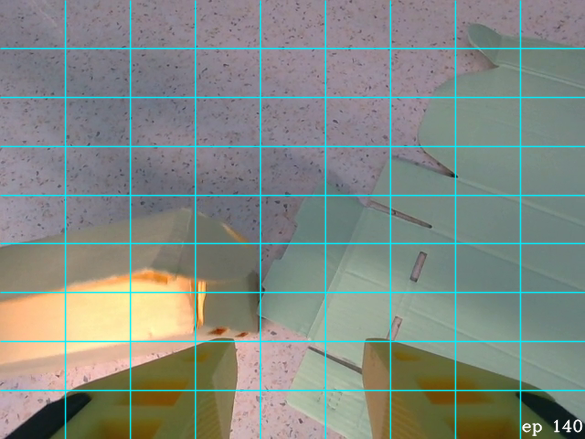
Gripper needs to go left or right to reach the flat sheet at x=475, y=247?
right

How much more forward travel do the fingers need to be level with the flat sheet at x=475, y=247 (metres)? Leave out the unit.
0.132

